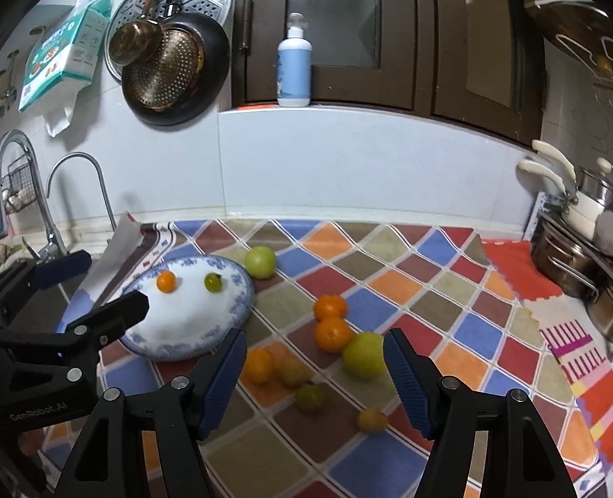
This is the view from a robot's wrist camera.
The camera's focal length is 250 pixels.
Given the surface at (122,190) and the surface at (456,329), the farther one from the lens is the surface at (122,190).
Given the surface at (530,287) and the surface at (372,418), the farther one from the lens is the surface at (530,287).
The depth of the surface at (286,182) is 0.458 metres.
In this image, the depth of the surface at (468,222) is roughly 0.480 metres.
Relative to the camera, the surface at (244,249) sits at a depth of 0.459 metres.
